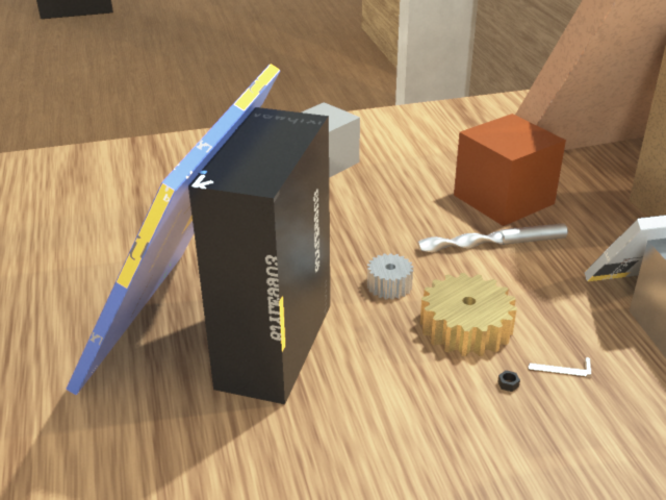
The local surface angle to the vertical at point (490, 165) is 0°.
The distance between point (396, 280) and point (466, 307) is 1.9 inches.
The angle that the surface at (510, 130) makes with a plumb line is 90°.
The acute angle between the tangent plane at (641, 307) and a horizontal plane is 90°.
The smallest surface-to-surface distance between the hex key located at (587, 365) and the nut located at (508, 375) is 0.4 inches.
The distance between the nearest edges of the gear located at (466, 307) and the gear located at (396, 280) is 0.6 inches.
